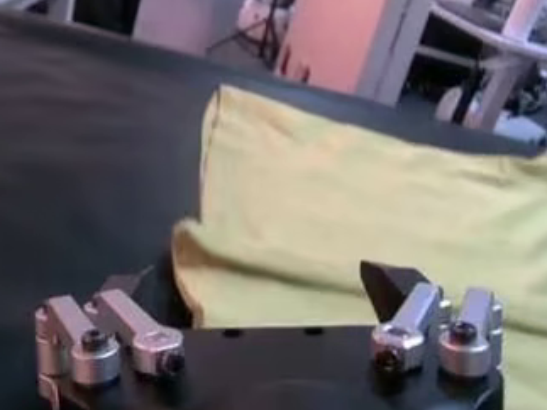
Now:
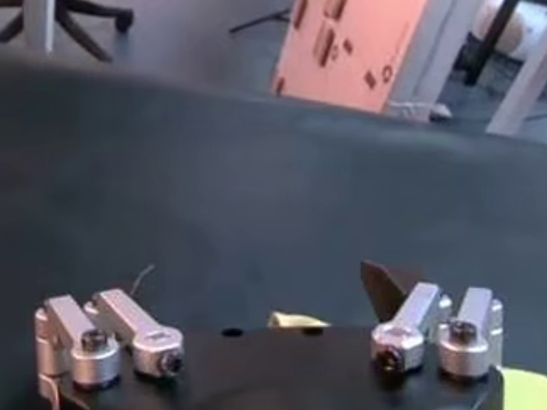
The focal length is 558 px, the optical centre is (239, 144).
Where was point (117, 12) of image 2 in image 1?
hidden
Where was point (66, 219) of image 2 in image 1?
[68, 75]
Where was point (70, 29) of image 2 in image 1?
hidden
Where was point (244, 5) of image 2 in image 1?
hidden
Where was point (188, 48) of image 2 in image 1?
hidden
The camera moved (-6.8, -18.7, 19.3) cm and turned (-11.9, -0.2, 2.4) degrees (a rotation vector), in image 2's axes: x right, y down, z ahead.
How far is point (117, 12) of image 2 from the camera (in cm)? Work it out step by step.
Same point in image 1: hidden, so can't triangulate
Depth ≈ 197.7 cm
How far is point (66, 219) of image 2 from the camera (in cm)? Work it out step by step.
Same point in image 1: (68, 75)
Lens distortion: small
Without the rotation = (68, 75) rotated by (11.9, 0.2, -2.4) degrees = (57, -40)
Disparity in y = -40 - 219 = -259 px
Pixels from centre = -40 - 144 = -184 px
Depth = (focal length × move down - pixels from centre × move ahead) / disparity = (558 × (-18.7) - (-184) × 19.3) / (-259) = (-10434.6 - (-3551.2)) / (-259) = -6883.4 / (-259) = 26.6 cm
